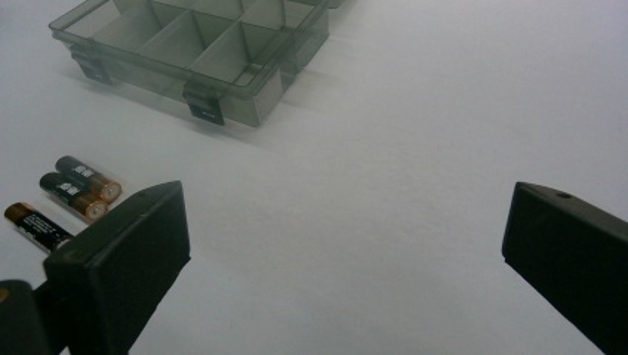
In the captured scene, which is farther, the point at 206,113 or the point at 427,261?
the point at 206,113

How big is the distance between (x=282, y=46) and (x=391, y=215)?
0.137 m

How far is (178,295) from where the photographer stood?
0.583 ft

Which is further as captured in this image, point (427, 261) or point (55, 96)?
point (55, 96)

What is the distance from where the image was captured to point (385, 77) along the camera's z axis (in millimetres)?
264

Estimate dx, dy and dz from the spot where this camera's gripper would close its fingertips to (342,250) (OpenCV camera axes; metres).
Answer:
(0.008, 0.036, 0.074)

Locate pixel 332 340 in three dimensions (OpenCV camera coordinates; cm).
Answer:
(1.0, 8.2, 16.1)

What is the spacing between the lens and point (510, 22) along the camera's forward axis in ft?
0.965

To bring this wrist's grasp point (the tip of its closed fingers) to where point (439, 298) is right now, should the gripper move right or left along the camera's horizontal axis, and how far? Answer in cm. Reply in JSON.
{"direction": "right", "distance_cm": 5.8}

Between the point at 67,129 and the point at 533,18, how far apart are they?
1.366ft

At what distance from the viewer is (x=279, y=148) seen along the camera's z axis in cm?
23.0

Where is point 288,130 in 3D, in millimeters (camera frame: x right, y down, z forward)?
(-19, -34, 238)

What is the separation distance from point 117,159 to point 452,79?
0.265 meters

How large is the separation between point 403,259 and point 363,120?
0.107m

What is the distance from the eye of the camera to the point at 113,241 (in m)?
0.061

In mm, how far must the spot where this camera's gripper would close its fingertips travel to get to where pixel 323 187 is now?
99

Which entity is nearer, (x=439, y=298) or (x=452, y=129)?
(x=439, y=298)

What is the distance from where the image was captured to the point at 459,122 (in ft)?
0.767

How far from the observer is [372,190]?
0.680ft

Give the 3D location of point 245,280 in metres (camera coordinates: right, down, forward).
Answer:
(-0.038, 0.058, 0.181)

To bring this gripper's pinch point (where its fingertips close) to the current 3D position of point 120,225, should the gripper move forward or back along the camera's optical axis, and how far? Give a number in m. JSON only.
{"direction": "back", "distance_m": 0.047}

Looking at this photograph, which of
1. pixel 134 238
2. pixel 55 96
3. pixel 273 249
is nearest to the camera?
pixel 134 238

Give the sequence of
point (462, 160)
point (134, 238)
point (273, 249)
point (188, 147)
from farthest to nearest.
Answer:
1. point (188, 147)
2. point (462, 160)
3. point (273, 249)
4. point (134, 238)

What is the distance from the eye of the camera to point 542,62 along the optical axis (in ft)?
0.861

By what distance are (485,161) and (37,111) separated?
35.1 cm

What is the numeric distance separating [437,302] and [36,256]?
23.7 centimetres

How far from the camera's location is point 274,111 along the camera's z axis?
250mm
